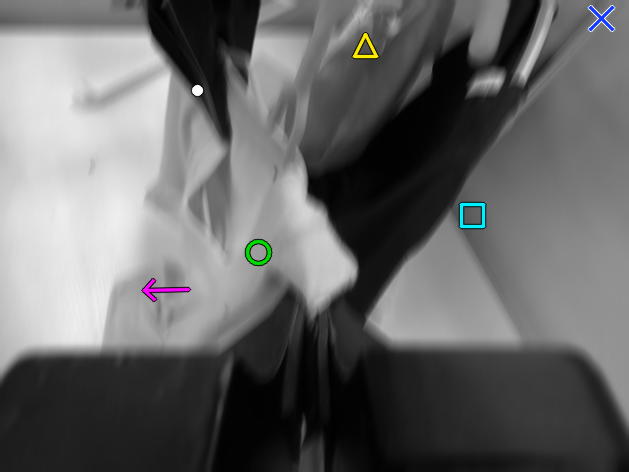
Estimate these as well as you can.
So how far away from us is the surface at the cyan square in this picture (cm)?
71.1 cm.
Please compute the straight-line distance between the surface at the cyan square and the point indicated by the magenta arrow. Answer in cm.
56.3 cm.
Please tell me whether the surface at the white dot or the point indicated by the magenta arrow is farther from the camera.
The point indicated by the magenta arrow.
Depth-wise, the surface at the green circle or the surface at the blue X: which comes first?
The surface at the green circle.
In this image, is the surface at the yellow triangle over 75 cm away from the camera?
No.
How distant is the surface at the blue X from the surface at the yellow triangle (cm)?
21.2 cm.
